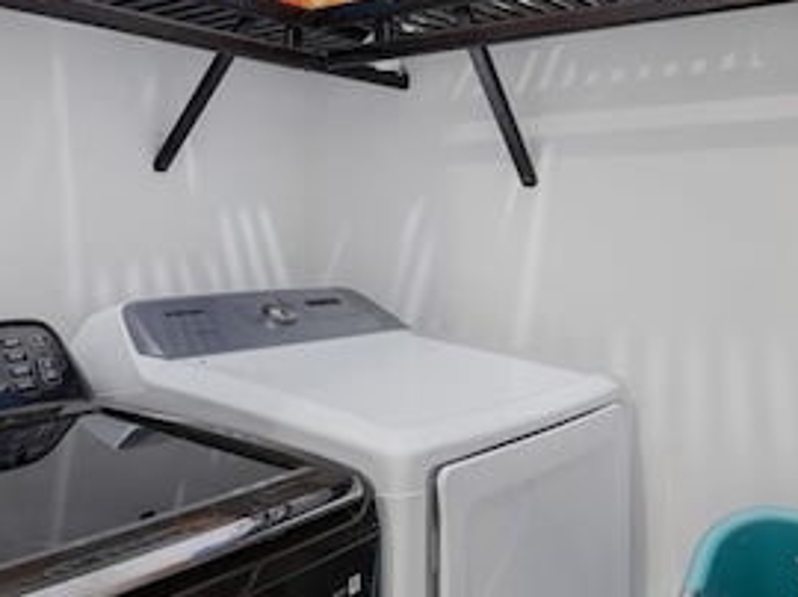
Q: Quick one: depth of the white dryer lid (m)? Round it.
A: Around 1.6 m
Q: Tell me the actual length of the white dryer lid. (in m) Round it.
A: Around 0.8 m
